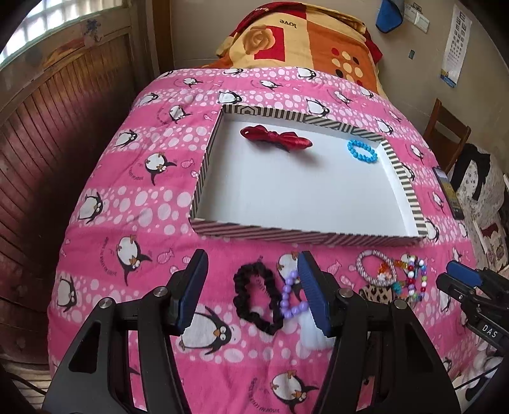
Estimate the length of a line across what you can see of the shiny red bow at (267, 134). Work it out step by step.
Real size ≈ 10.0 cm
Edges: (243, 128), (310, 147)
Apparent size = √((310 − 243)² + (147 − 128)²) = 70 px
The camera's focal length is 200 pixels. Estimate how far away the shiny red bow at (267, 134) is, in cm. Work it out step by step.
Depth = focal length × real size / apparent size = 200 × 10.0 / 70 = 28.6 cm
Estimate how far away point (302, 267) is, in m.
0.112
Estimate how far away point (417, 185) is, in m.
0.311
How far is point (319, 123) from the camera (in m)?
0.323
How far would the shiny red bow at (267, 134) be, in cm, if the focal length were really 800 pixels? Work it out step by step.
Depth = focal length × real size / apparent size = 800 × 10.0 / 70 = 114.3 cm
